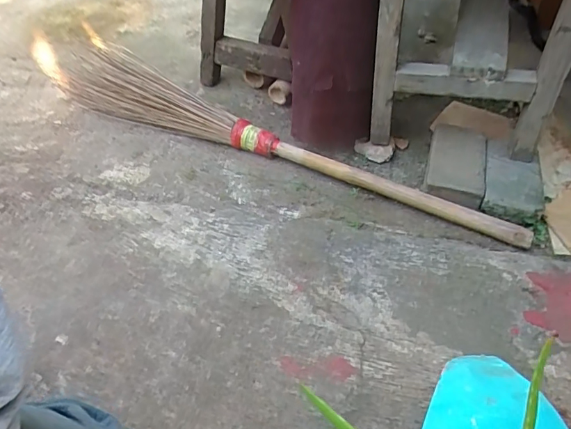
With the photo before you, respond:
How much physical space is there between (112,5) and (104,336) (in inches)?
51.95

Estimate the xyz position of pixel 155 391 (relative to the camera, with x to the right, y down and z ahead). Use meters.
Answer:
(-0.174, 0.236, 0.597)

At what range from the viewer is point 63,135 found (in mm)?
1070

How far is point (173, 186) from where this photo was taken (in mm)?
919

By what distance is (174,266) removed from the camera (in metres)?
0.752

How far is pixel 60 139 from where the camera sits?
3.473 feet

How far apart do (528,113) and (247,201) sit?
54.3 cm

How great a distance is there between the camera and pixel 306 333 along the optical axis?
0.654 metres

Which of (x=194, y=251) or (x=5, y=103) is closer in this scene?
(x=194, y=251)

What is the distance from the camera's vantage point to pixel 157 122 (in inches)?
41.19

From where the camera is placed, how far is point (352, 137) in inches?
39.65

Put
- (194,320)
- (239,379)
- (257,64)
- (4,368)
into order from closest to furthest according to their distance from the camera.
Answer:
(4,368), (239,379), (194,320), (257,64)

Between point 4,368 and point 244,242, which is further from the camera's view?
point 244,242

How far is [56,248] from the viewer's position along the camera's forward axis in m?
0.772

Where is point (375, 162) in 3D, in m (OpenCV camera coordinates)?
(0.194, -0.112, 0.966)

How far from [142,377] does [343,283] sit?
32.7 centimetres

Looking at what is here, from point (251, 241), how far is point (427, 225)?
1.071ft

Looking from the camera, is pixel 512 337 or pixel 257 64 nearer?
pixel 512 337

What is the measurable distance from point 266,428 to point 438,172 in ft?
1.946

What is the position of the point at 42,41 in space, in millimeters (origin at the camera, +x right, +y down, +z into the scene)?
(-753, -535, 1384)

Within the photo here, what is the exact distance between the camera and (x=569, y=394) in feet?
1.949

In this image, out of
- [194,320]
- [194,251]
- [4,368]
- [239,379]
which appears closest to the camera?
[4,368]

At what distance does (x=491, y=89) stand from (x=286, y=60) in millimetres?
439
